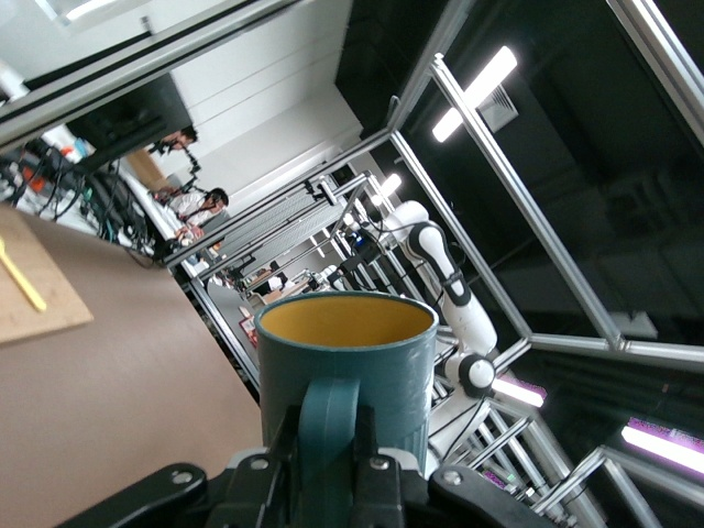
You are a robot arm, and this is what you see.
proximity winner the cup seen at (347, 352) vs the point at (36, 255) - The cup seen at (347, 352)
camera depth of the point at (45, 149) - 1005 mm
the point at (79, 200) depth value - 1214 mm
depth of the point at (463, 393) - 1188 mm
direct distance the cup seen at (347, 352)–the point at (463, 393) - 1132 mm
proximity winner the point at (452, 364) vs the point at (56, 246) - The point at (56, 246)
